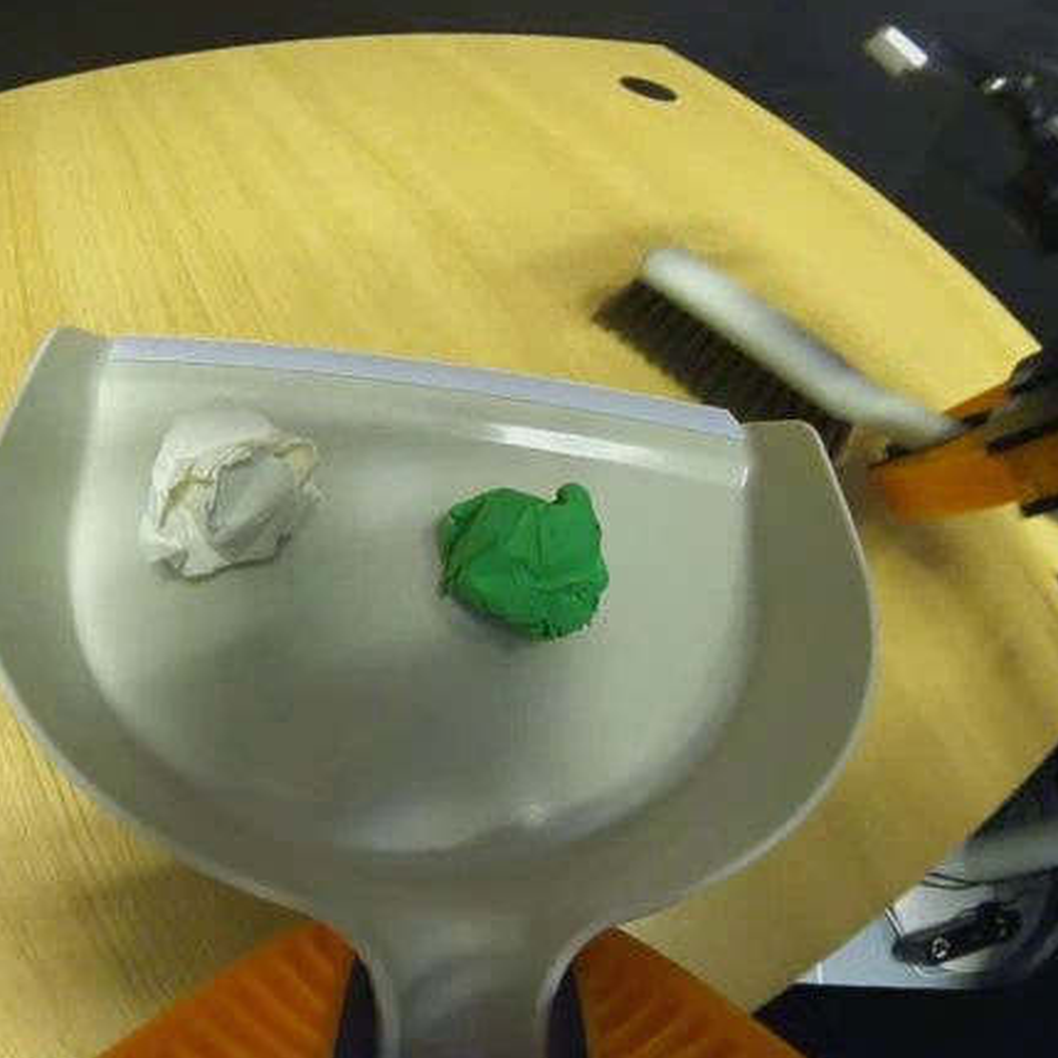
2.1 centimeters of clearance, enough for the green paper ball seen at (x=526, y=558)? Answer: no
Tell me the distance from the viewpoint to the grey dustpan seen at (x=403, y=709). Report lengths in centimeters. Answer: 17 centimeters
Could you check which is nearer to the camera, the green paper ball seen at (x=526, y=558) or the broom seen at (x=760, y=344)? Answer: the green paper ball
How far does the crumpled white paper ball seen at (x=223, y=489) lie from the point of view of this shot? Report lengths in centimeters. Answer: 16 centimeters
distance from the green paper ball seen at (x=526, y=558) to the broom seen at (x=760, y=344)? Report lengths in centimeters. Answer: 18 centimeters
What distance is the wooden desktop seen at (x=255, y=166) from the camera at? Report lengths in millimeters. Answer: 357 millimeters
